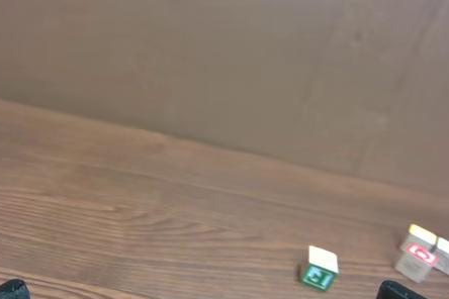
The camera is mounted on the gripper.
Operator: right or left: to end up in the horizontal centre of the frame, which way does the block at [321, 272] move?
Robot: left
Operator: With an aperture of 13 mm, is the gripper too narrow for the block at [321, 272]? True or false?
Robot: True.
